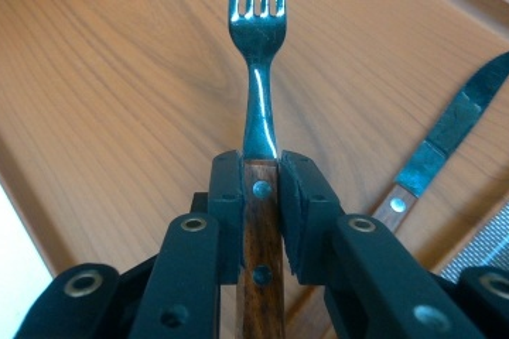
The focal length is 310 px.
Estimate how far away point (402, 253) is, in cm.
6.1
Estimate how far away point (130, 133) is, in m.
0.163
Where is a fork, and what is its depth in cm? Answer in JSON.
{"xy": [258, 30], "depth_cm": 10.8}
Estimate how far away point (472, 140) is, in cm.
15.0
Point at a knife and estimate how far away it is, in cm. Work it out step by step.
Position in the image: (470, 102)
Opposite edges: (435, 123), (461, 142)
Span in pixels = sqrt((461 - 435)^2 + (142 - 123)^2) = 32 px
Actual span: about 1.5 cm
Depth = focal length * actual span / span in pixels = 310 * 1.5 / 32 = 14.5 cm
